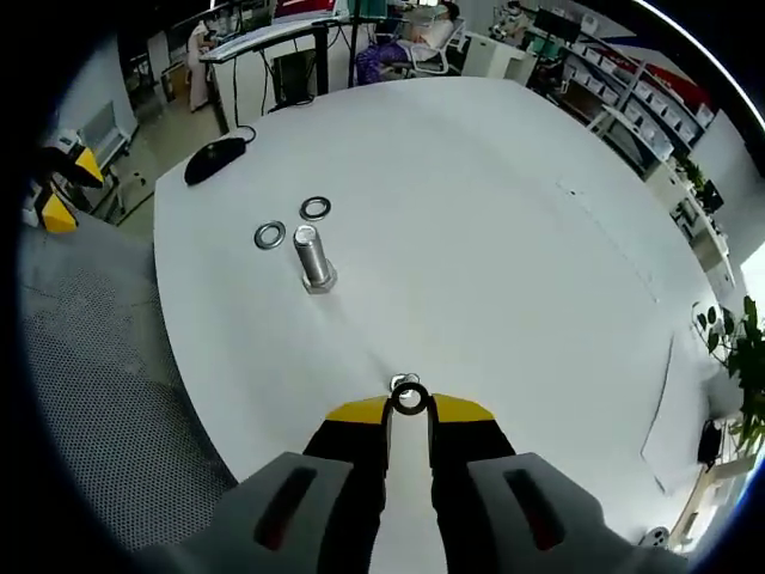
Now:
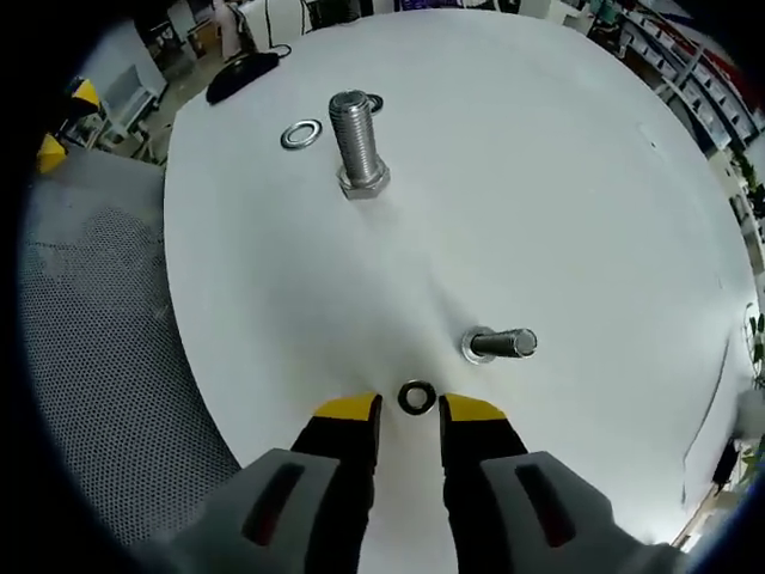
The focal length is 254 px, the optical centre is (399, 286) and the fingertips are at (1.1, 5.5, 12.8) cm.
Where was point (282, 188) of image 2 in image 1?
[256, 282]
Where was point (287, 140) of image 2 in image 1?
[259, 239]
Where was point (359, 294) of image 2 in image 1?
[320, 362]
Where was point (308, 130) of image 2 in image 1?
[276, 232]
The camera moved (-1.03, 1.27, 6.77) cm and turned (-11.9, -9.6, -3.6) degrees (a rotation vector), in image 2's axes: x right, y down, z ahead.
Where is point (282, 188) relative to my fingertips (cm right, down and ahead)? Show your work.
In image 1: (256, 282)
Lens distortion: too large to triangulate
Estimated depth ≈ 15.5 cm
Right of the camera ≈ -8.3 cm
Down from the camera ≈ -6.9 cm
Offset = (right, down, depth) − fingertips = (-8.3, -6.9, 15.5) − (1.1, 5.5, 12.8) = (-9.4, -12.4, 2.7) cm
Between the fingers? no
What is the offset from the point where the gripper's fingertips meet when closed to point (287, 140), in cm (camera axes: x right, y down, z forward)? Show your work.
In image 1: (259, 239)
Lens distortion: too large to triangulate
Estimated depth ≈ 16.7 cm
Right of the camera ≈ -9.2 cm
Down from the camera ≈ -12.0 cm
Offset = (right, down, depth) − fingertips = (-9.2, -12.0, 16.7) − (1.1, 5.5, 12.8) = (-10.3, -17.5, 3.9) cm
Between the fingers? no
